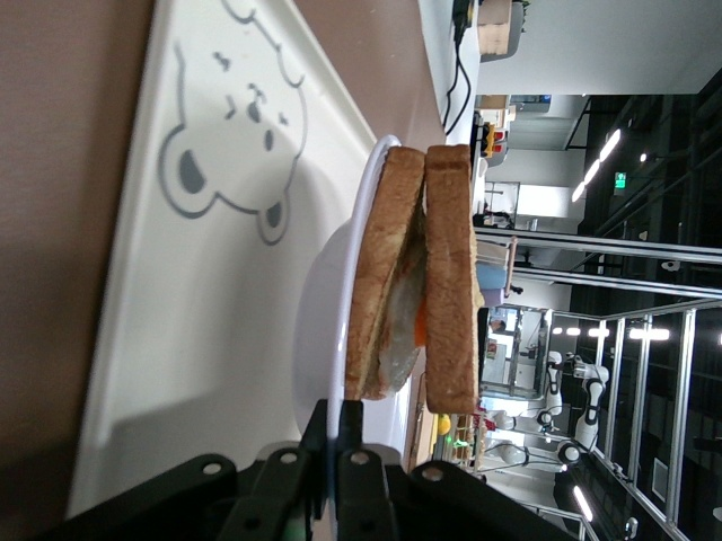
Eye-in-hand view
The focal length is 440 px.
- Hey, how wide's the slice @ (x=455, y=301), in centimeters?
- 1.9 cm
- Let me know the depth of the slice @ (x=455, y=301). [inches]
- 6.3 in
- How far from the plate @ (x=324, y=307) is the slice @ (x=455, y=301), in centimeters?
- 5.2 cm
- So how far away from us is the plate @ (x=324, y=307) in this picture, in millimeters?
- 177 mm
